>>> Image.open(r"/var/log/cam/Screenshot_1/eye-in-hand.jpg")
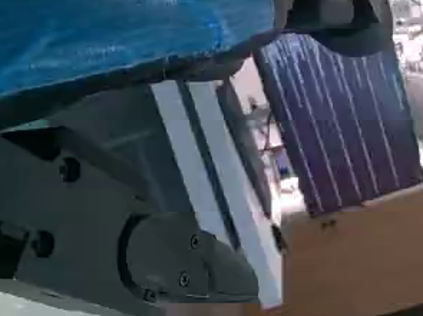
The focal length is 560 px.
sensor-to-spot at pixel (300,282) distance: 4.37 metres.
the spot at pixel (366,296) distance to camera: 4.13 metres.
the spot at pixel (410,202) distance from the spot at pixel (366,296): 0.94 metres.
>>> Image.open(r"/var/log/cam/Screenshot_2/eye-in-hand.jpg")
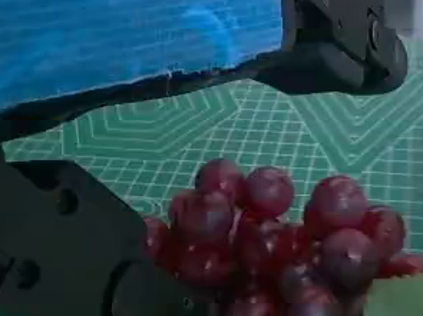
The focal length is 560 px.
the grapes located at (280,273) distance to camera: 0.18 metres.
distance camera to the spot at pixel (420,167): 0.27 metres.
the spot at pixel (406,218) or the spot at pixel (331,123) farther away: The spot at pixel (331,123).
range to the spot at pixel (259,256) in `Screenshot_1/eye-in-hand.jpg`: 1.47 metres.
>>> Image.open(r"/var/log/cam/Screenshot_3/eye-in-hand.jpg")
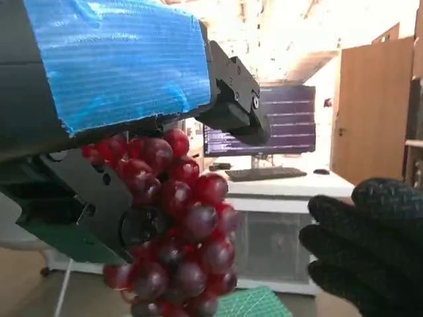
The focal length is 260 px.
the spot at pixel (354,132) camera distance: 3.88 metres.
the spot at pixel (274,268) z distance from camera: 1.69 metres.
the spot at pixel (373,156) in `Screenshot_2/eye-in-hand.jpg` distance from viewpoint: 0.28 metres.
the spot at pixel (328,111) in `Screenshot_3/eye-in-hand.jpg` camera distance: 4.28 metres.
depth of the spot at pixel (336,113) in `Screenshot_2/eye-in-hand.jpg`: 0.32 metres.
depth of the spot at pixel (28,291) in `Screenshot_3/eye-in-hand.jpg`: 1.65 metres.
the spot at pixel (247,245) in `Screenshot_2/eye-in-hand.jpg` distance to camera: 0.18 metres.
